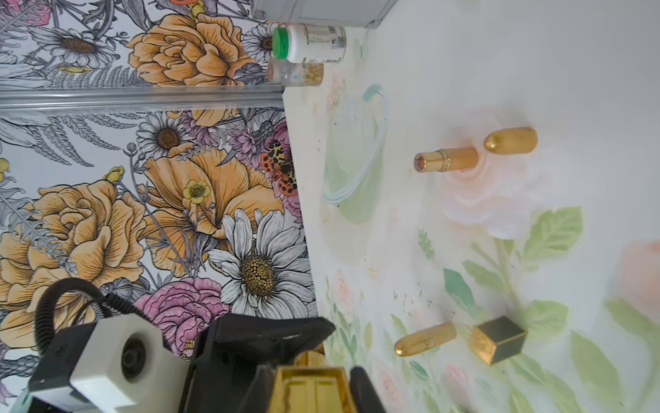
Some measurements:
Judging from the image, how far is the surface at [226, 24] from the surface at [490, 204]?
A) 55.5 centimetres
B) 34.2 centimetres

A

Find which of the surface at [490, 204] and the surface at [444, 194] lies farther from the camera.
A) the surface at [490, 204]
B) the surface at [444, 194]

B

What's the range from the camera to the surface at [226, 24]?
A) 103.9 centimetres
B) 32.2 centimetres
C) 57.9 centimetres

C

Range to the surface at [346, 330]?
A) 35.8 centimetres
B) 11.4 centimetres
C) 20.2 centimetres
D) 63.5 centimetres

D

please estimate depth for the surface at [50, 158]
A) 65.9 centimetres
B) 44.7 centimetres

A

